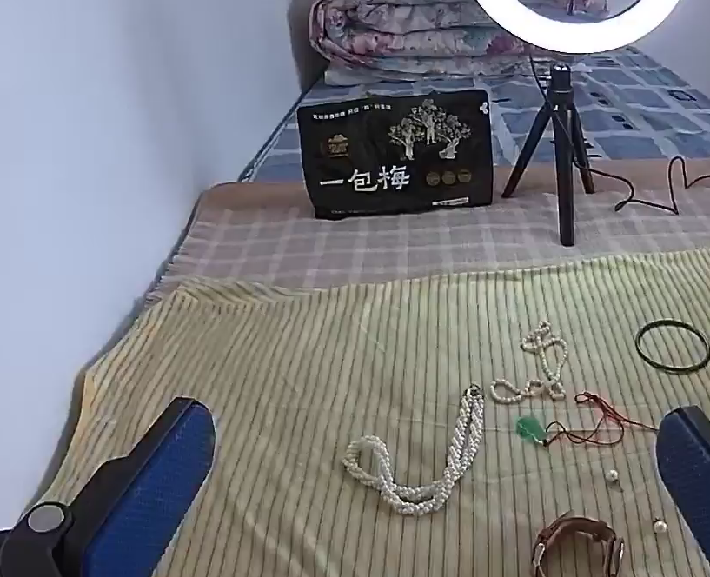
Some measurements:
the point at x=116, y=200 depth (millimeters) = 539
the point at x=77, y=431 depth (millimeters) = 418
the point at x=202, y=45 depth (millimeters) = 733
